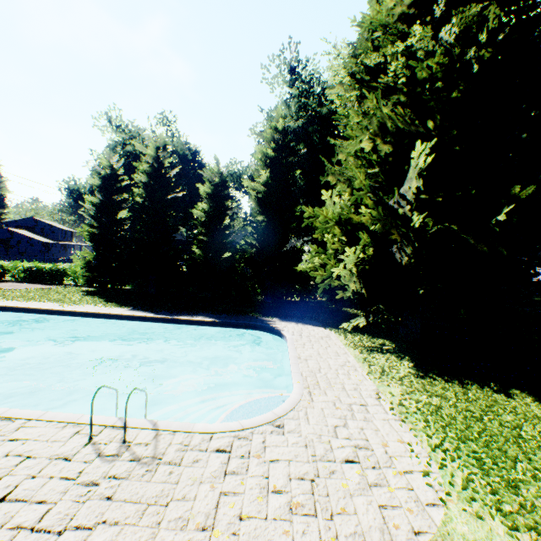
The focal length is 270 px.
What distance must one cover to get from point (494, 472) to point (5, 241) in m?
77.8

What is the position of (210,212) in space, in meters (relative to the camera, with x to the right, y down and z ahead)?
(-5.15, -4.93, 23.03)

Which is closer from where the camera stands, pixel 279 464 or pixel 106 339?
pixel 279 464

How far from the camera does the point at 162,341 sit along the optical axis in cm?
1593

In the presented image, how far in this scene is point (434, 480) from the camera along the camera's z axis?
4.89m

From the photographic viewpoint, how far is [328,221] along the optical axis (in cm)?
1462

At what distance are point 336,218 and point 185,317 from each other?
1029 centimetres

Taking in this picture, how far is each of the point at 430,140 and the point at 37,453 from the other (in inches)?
618

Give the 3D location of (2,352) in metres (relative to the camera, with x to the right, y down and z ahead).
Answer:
(-16.03, 4.87, 16.16)

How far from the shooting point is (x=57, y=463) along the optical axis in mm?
4695

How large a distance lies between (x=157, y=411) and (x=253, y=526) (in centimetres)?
689

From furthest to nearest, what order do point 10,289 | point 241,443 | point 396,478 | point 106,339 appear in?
point 10,289, point 106,339, point 241,443, point 396,478

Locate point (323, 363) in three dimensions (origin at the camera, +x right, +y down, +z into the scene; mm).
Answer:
(1994, 3526, 10211)

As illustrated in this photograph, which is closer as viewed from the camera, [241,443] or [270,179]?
[241,443]

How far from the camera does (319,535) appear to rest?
3.76 metres

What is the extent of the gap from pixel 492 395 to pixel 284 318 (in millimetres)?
11189

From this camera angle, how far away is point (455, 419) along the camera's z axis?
693 cm

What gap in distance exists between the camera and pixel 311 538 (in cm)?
371

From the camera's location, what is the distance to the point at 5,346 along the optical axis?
635 inches

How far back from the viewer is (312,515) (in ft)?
13.3

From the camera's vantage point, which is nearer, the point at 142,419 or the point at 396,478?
the point at 396,478

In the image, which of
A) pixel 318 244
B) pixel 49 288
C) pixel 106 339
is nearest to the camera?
pixel 106 339

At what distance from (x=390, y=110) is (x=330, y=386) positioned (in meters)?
15.1
